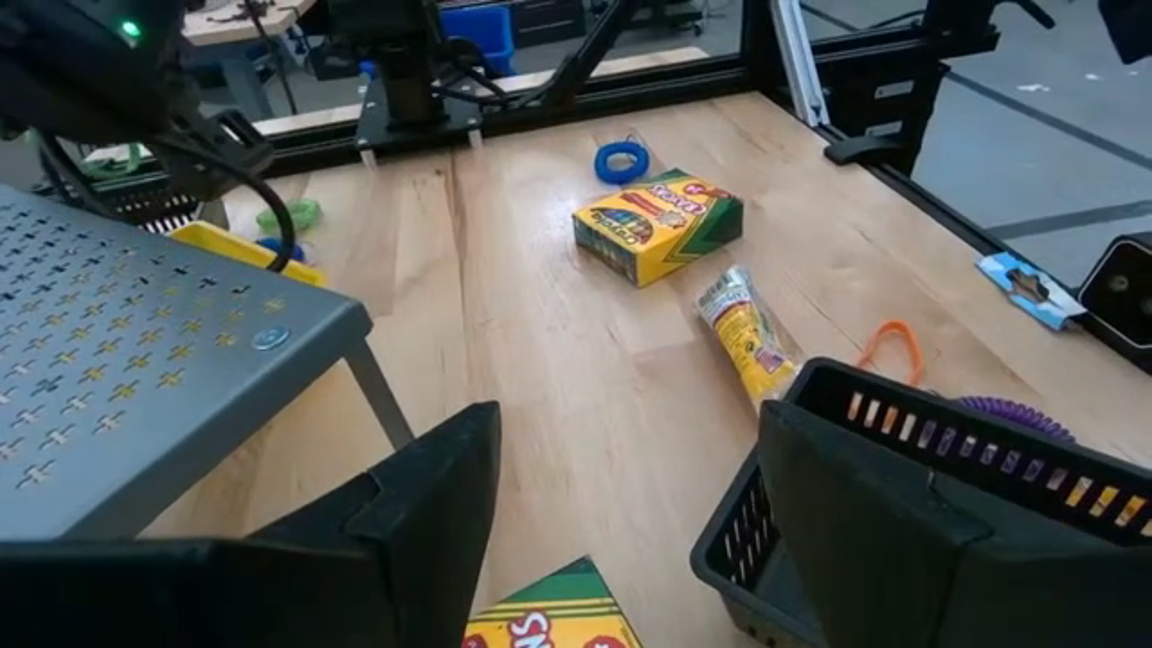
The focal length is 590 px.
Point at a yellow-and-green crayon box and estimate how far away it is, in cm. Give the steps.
Location: (654, 225)
Opposite edges: (595, 255), (728, 193)
Size in pixels = sqrt((728 - 595)^2 + (255 - 193)^2) = 147 px
True size ≈ 10.2 cm
Depth = focal length * true size / size in pixels = 590 * 10.2 / 147 = 40.9 cm
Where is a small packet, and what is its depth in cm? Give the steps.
Location: (729, 306)
Opposite edges: (726, 350), (769, 324)
Size in pixels = sqrt((769 - 726)^2 + (350 - 324)^2) = 50 px
True size ≈ 2.6 cm
Depth = focal length * true size / size in pixels = 590 * 2.6 / 50 = 30.7 cm
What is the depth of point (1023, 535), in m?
0.058
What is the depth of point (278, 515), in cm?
27.5
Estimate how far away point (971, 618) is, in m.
0.057
